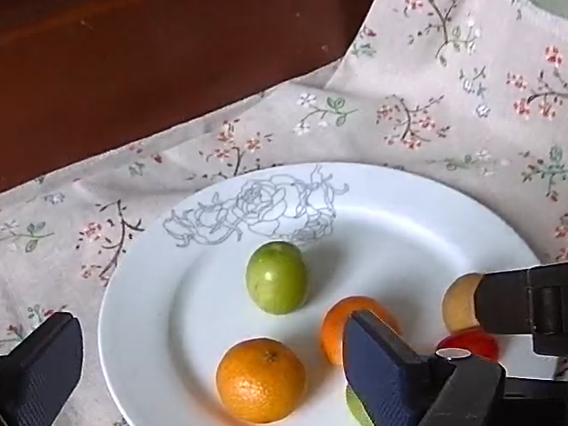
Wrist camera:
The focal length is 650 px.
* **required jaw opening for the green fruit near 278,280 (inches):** 1
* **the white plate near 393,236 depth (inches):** 13
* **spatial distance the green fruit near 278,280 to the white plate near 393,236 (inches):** 3
